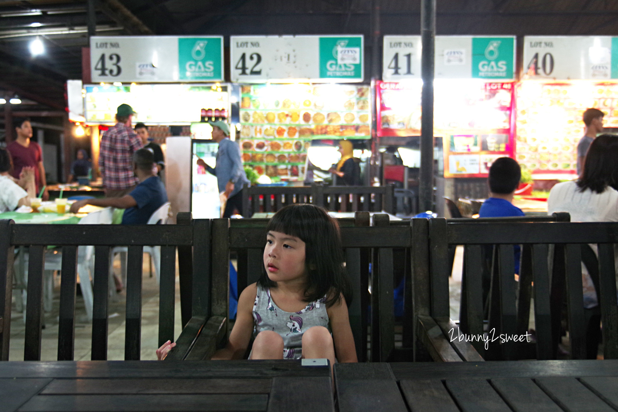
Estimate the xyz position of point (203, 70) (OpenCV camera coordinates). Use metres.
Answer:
(-1.57, -2.02, 6.95)

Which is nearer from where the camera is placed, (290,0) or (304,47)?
(304,47)

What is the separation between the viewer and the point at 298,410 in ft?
2.75

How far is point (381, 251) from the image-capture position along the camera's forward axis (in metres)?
1.61

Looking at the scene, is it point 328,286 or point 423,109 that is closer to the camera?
point 328,286

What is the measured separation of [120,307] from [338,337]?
3.05 meters

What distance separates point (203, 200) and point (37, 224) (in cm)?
488

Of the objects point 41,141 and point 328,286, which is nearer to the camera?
point 328,286

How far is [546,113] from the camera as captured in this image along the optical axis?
7.79m

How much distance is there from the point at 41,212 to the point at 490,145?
6.54 meters

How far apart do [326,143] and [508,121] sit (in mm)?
3042

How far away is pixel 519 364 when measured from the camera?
106 cm

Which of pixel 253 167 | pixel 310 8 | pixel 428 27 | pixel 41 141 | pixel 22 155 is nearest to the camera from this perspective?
pixel 428 27

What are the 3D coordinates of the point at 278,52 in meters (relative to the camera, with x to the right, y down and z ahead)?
(-0.45, -2.26, 6.85)

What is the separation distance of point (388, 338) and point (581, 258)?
721 millimetres

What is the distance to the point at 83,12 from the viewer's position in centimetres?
910

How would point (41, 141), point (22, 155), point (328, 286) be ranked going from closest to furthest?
point (328, 286)
point (22, 155)
point (41, 141)

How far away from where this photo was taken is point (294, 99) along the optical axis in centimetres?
762

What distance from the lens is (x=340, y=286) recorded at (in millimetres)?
1580

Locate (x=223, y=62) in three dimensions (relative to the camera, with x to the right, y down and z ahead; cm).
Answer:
(-130, -219, 709)

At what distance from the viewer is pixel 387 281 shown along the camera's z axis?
1617 millimetres

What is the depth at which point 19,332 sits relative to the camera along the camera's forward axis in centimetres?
346

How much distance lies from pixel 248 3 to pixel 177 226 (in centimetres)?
1334
